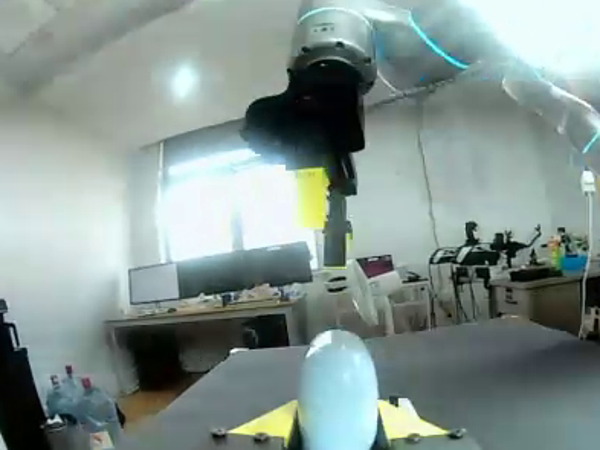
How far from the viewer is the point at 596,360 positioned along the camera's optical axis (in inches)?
10.26

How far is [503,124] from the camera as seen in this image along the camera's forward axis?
2.670 m

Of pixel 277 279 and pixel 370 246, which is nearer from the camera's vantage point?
pixel 277 279

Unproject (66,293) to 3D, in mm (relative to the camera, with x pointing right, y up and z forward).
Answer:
(-1852, -427, 1994)

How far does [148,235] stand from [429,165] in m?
2.835

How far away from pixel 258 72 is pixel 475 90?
212.1 cm

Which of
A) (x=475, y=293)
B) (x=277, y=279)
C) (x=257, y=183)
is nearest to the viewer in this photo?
(x=475, y=293)

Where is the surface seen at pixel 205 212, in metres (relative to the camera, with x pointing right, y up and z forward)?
(-0.957, 0.145, 3.169)

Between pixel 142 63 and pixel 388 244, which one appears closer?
pixel 142 63

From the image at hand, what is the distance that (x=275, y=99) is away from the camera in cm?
28.3

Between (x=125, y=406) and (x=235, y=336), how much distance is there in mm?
1167

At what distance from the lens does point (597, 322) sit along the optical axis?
109.8 cm

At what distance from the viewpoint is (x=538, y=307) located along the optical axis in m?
1.198

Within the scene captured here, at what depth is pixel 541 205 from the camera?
8.183 feet

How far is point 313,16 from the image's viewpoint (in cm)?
30.0

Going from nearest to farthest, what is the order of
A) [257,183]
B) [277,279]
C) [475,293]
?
1. [475,293]
2. [277,279]
3. [257,183]

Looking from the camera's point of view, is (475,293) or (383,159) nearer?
(475,293)

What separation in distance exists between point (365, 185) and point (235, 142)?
4.416 ft

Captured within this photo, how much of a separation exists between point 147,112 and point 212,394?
9.359 feet

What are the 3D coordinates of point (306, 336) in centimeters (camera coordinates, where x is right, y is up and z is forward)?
(4.2, -91.4, 253.6)

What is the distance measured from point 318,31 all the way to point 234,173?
117.67 inches

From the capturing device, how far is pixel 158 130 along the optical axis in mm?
2951

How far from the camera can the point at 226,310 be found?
2.100m
